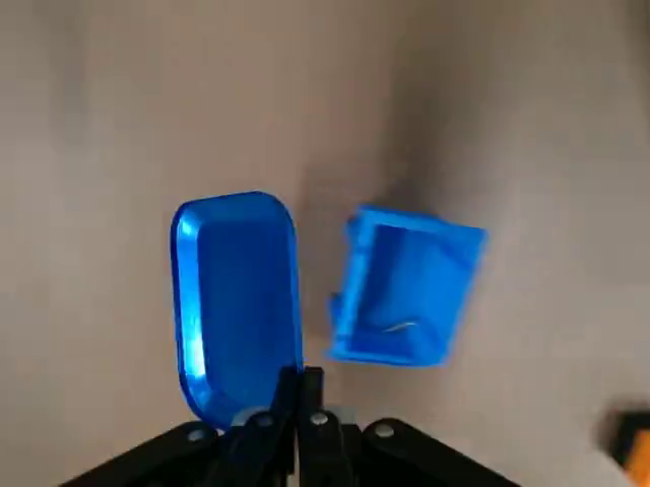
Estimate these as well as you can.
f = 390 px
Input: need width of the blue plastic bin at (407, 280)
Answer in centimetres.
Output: 11.4 cm.
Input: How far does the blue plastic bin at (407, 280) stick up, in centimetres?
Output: 8.1 cm.
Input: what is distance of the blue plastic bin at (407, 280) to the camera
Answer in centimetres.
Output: 43.6 cm.
